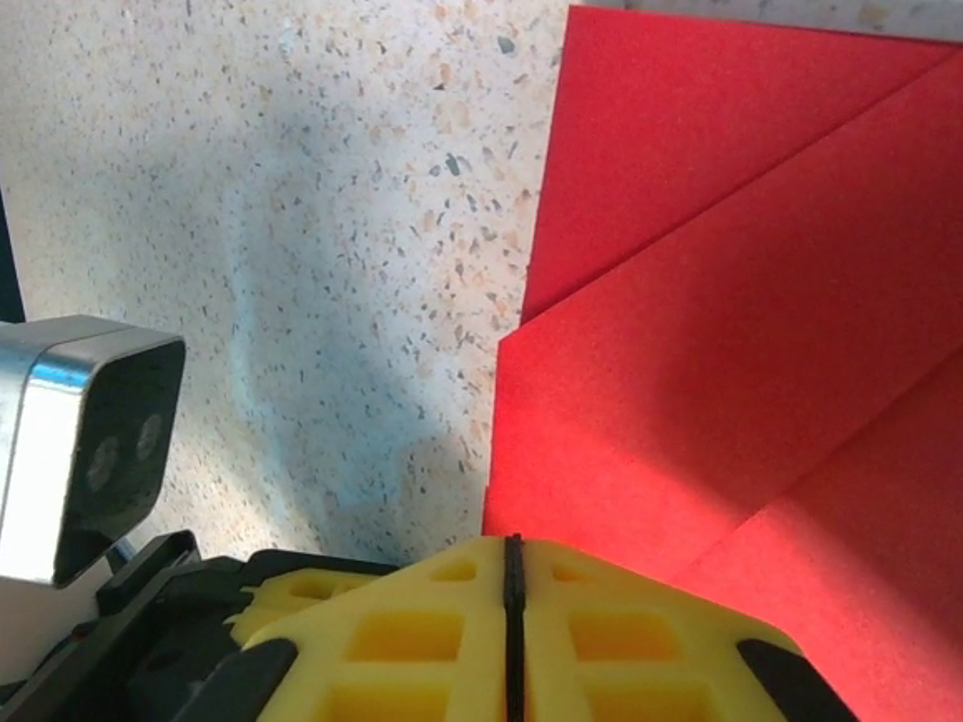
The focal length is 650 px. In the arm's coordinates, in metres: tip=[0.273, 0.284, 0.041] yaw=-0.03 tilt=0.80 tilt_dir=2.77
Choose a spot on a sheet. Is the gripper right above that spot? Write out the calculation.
Sheet: at (752, 306)
Spot straight below the gripper: (634, 498)
Offset right in the image ≈ 0.020 m
Offset up in the image ≈ 0.037 m
Image right, in the arm's axes = (cos(yaw), sin(yaw)) = (cos(-0.03), sin(-0.03)) = (1.000, -0.030)
Image up, in the arm's axes = (-sin(yaw), cos(yaw)) = (0.030, 1.000)
Move = offset right × image right + offset up × image up = 0.020 × (1.000, -0.030) + 0.037 × (0.030, 1.000) = (0.021, 0.036) m
New position = tip + move = (0.273, 0.284) + (0.021, 0.036) = (0.294, 0.320) m
Length of the move = √(0.021² + 0.036²) = 0.042 m
Lined up (within 0.02 m)? 0.042 ≥ 0.02, so no
